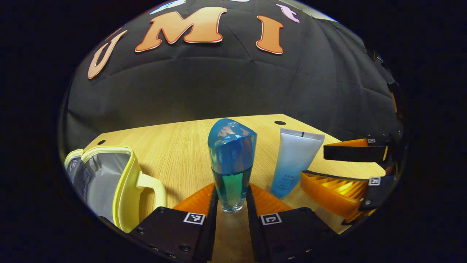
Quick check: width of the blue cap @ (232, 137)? Around 3.6 centimeters, I'd say.
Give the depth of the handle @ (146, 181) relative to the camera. Maybe 13.6 centimeters.
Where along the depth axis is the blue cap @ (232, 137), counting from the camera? I'd estimate 7.8 centimeters.
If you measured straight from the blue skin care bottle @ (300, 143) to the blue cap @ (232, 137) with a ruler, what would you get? About 7.8 centimeters.
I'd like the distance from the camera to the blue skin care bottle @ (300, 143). Roughly 10.8 centimeters from the viewpoint.
